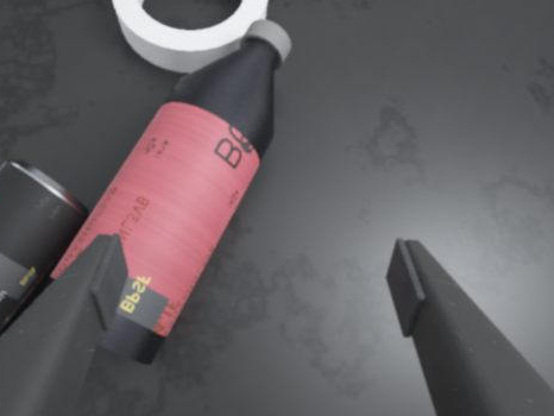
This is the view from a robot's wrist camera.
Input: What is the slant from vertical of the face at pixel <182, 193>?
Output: around 71°
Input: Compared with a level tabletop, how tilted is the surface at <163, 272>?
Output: around 40°
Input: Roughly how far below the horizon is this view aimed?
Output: around 70°
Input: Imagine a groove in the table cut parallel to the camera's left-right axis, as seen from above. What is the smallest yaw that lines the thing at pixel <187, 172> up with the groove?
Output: around 65°
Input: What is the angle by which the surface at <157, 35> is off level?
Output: around 0°
